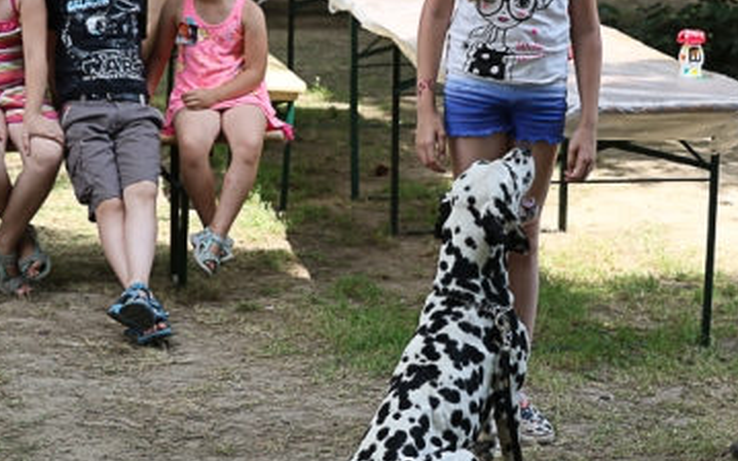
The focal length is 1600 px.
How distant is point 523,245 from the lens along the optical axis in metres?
3.77

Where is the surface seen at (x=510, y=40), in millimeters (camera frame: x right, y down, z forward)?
(374, -503, 4207)

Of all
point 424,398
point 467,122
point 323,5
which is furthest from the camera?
point 323,5

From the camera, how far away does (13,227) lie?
20.0 ft

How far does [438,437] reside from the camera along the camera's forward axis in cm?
359

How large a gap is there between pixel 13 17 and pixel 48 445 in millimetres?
2045

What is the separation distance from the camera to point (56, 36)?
20.2 ft

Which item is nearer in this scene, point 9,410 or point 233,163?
point 9,410

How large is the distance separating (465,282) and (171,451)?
4.13 feet

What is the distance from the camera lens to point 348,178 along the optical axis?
8.38m

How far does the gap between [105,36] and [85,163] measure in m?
0.54

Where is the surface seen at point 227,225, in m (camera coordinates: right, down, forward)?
(-0.53, -0.02, 6.14)

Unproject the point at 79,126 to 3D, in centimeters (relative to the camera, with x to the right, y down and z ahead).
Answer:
(-107, -39, 602)

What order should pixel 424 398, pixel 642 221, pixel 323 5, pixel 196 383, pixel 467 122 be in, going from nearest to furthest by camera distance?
pixel 424 398 → pixel 467 122 → pixel 196 383 → pixel 642 221 → pixel 323 5

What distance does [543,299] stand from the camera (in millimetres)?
6156

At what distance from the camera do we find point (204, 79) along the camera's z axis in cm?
637

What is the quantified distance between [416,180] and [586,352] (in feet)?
9.74

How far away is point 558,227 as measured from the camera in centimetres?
737

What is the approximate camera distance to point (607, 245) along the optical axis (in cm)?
706

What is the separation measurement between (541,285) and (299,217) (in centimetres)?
156

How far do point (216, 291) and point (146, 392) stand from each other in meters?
1.16

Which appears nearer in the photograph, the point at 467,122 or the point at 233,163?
the point at 467,122

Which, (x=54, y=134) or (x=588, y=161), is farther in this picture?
(x=54, y=134)
